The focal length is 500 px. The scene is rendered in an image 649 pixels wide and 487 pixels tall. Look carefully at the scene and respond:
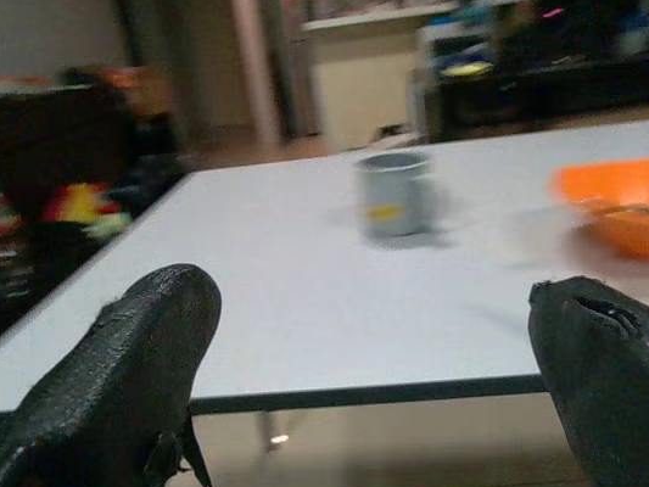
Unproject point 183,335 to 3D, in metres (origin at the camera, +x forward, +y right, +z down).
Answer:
(0.085, -0.024, 0.016)

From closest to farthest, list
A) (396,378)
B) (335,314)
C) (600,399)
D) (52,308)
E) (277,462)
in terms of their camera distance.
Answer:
(600,399), (396,378), (335,314), (52,308), (277,462)

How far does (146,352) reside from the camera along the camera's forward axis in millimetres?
71

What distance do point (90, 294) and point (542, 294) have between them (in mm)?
533

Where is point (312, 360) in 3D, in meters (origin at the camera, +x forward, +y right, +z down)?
(0.364, -0.009, 0.086)

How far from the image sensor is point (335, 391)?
330 mm

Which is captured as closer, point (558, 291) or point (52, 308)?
point (558, 291)

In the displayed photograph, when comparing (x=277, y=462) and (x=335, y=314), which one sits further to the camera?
(x=277, y=462)

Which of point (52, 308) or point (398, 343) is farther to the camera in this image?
point (52, 308)

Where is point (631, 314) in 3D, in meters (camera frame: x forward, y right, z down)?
(0.075, 0.047, 0.011)

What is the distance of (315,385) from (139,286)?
0.268 m

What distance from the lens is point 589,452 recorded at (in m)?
0.079

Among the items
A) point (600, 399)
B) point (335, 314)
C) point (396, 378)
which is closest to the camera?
point (600, 399)

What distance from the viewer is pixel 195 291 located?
0.093 m

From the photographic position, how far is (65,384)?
2.45 inches

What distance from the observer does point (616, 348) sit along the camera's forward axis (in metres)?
0.072

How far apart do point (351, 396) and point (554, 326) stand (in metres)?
0.255

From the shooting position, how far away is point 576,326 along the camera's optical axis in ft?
0.271

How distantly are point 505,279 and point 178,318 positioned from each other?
39.9 cm

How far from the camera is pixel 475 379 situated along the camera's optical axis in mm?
321

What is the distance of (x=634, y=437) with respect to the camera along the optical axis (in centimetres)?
6.8
